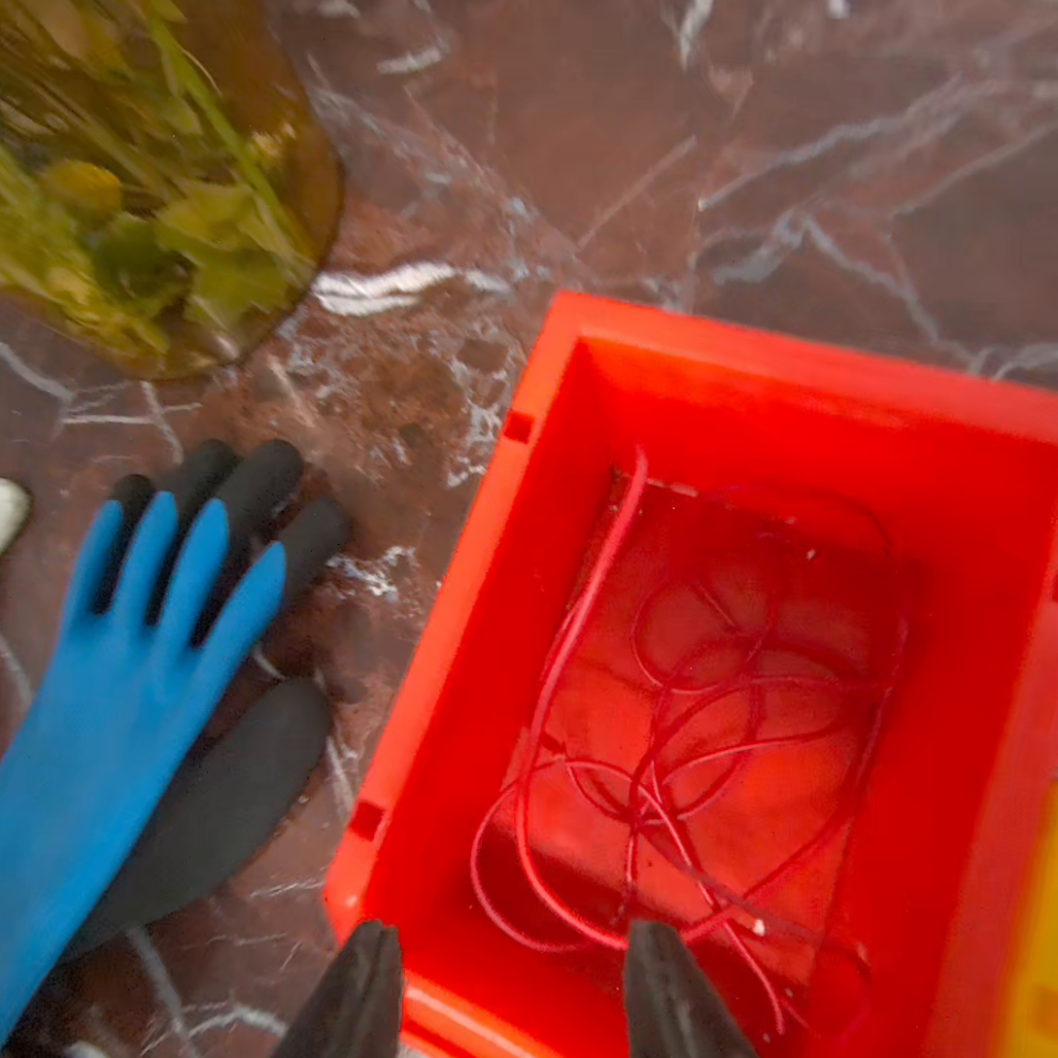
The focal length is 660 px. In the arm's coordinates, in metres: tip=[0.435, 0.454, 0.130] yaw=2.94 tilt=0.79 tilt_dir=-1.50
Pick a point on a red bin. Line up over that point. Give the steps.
Red bin: at (860, 381)
Where the gripper would land: (608, 864)
Gap right in the picture: about 0.066 m
Gap up in the picture: about 0.097 m
Picture right, in the arm's axes = (cos(yaw), sin(yaw)) = (cos(2.94), sin(2.94)) = (-0.980, 0.200)
Picture up, in the arm's axes = (-sin(yaw), cos(yaw)) = (-0.200, -0.980)
Move = gap right * picture right + gap up * picture up = 0.066 * (-0.980, 0.200) + 0.097 * (-0.200, -0.980) = (-0.084, -0.082) m
Goal = tip + move = (0.435, 0.454) + (-0.084, -0.082) = (0.351, 0.372) m
Length of the move = sqrt((-0.084)^2 + (-0.082)^2) = 0.117 m
Lined up already (within 0.02 m)? 0.117 >= 0.02, so no
